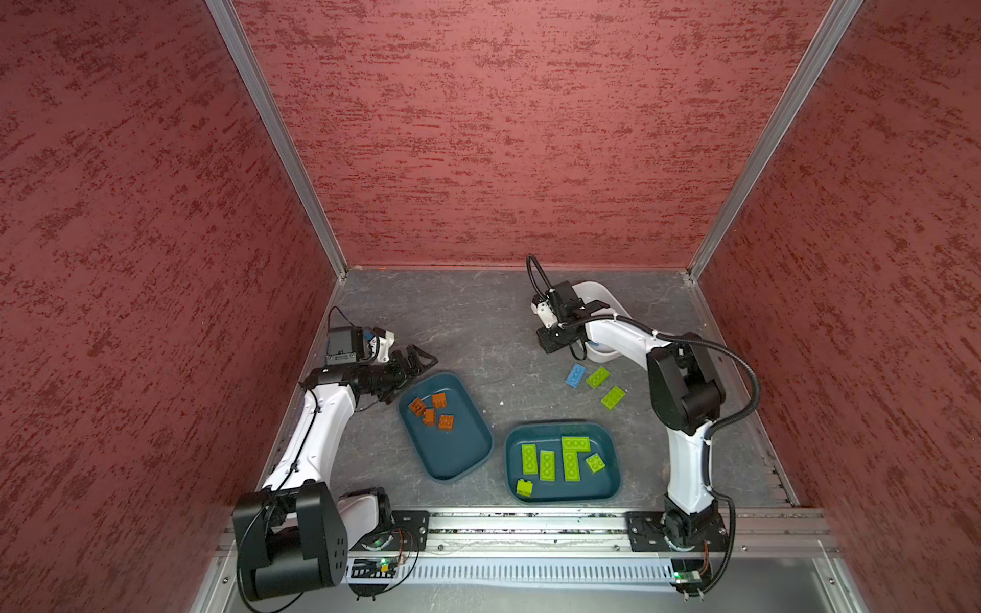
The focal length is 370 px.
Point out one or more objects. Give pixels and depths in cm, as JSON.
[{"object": "green small brick", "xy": [523, 487], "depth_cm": 78.8}, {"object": "orange small brick", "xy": [419, 407], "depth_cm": 90.4}, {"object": "blue long brick", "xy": [578, 371], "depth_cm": 100.2}]
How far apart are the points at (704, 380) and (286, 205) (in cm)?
104.2
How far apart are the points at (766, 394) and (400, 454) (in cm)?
92.5
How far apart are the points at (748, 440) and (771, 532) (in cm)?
19.6
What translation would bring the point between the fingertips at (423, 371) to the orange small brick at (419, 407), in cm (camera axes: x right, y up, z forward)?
-2.6, -10.1, 6.7
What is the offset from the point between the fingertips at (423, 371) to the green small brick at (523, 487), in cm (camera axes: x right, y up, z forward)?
22.4, -23.8, -4.9
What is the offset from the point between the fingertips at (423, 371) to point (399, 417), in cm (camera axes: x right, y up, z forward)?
-5.9, -10.8, 1.6
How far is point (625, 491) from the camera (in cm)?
81.7
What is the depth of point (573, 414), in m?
0.93
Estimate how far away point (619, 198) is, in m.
1.07
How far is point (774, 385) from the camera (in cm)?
92.4
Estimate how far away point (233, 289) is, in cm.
77.6
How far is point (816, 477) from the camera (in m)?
0.80
